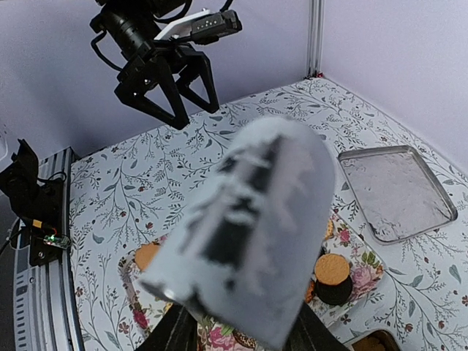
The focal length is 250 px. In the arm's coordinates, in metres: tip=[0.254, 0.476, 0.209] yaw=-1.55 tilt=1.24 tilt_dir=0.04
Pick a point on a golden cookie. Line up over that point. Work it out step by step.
Golden cookie: at (332, 266)
Where the gripper would land: (252, 348)
Gap right in the image ≈ 0.100 m
Gap up in the image ≈ 0.083 m
Image right, in the arm's axes = (cos(yaw), sin(yaw)) = (cos(-1.55), sin(-1.55)) = (0.021, -1.000)
Image up, in the arm's axes = (-sin(yaw), cos(yaw)) = (1.000, 0.021)
Move = gap right · image right + gap up · image up = 0.100 · (0.021, -1.000) + 0.083 · (1.000, 0.021) = (0.085, -0.098) m
Target = tip + move = (0.254, 0.476) + (0.085, -0.098) = (0.339, 0.378) m
Distance to move = √(0.085² + (-0.098)²) = 0.130 m
Lined up before moving (within 0.02 m)? 0.130 ≥ 0.02, so no
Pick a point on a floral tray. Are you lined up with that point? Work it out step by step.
Floral tray: at (216, 336)
Where the gripper would land: (252, 348)
Gap right in the image ≈ -0.039 m
Gap up in the image ≈ 0.014 m
Image right, in the arm's axes = (cos(yaw), sin(yaw)) = (cos(-1.55), sin(-1.55)) = (0.021, -1.000)
Image up, in the arm's axes = (-sin(yaw), cos(yaw)) = (1.000, 0.021)
Move = gap right · image right + gap up · image up = -0.039 · (0.021, -1.000) + 0.014 · (1.000, 0.021) = (0.013, 0.039) m
Target = tip + move = (0.254, 0.476) + (0.013, 0.039) = (0.267, 0.515) m
Distance to move = √(0.013² + 0.039²) = 0.041 m
Lined up (within 0.02 m)? 0.041 ≥ 0.02, so no
